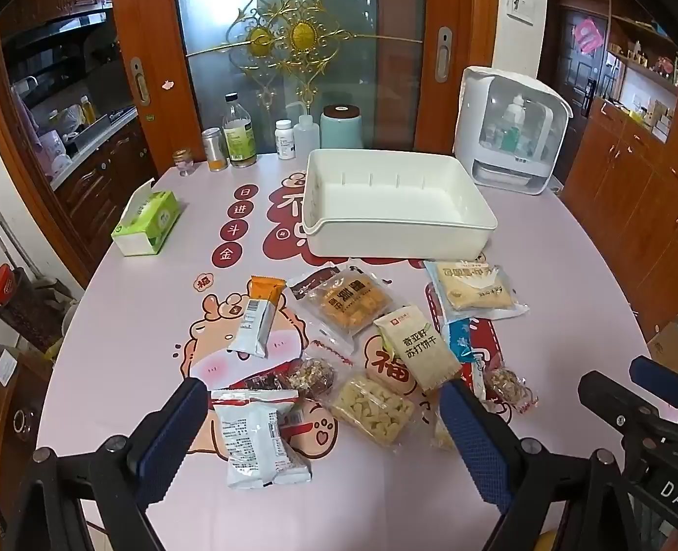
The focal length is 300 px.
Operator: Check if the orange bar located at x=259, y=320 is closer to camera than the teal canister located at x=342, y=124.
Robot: yes
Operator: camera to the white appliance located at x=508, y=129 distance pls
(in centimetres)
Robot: about 56.3 centimetres
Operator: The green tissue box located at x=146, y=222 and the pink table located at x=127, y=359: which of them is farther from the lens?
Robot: the green tissue box
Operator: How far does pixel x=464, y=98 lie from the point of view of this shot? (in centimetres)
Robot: about 60.8 centimetres
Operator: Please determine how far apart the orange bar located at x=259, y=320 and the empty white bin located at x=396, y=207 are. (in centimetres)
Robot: about 36.0 centimetres
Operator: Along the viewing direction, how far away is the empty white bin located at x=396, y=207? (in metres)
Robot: about 0.590 metres
